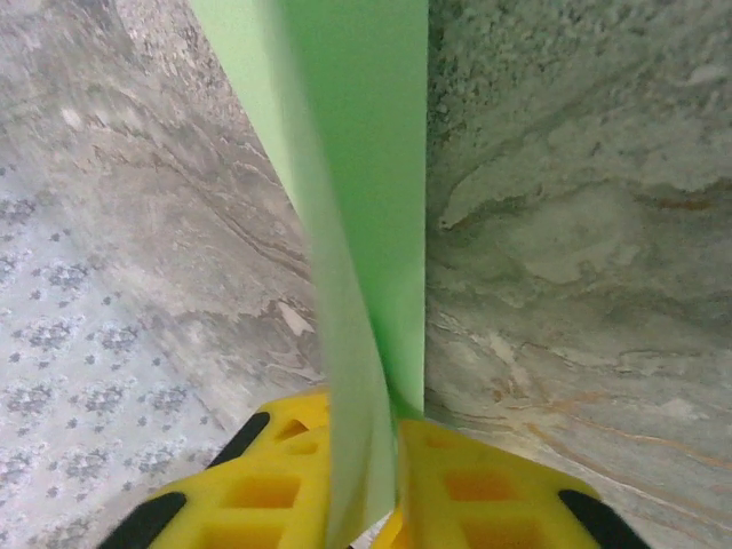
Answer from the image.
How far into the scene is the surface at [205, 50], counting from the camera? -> Roughly 0.118m from the viewpoint.
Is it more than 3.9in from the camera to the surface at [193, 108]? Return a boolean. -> true
